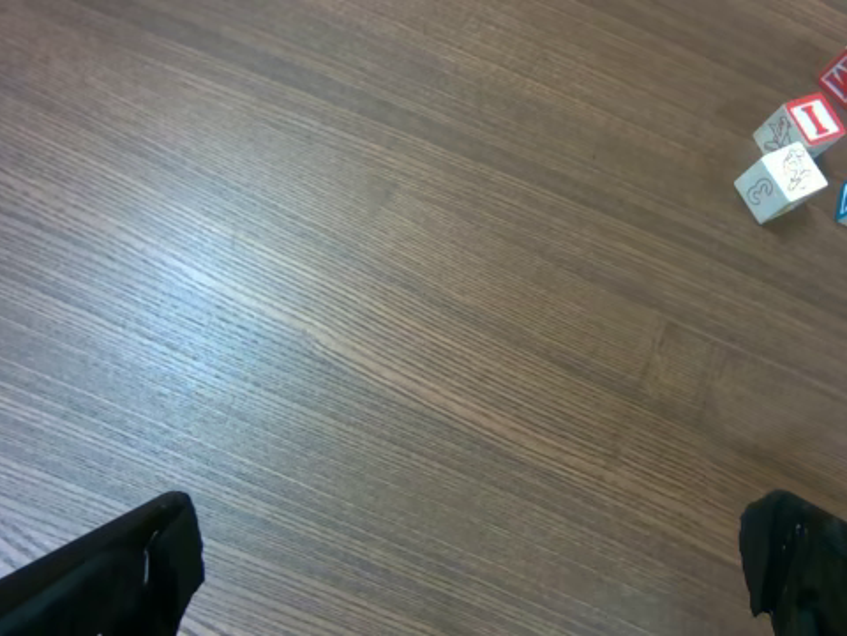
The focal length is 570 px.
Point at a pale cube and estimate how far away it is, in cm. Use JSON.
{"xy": [780, 182], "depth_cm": 31.5}
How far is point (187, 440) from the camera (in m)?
0.26
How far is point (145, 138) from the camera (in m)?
0.30
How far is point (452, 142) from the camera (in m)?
0.33
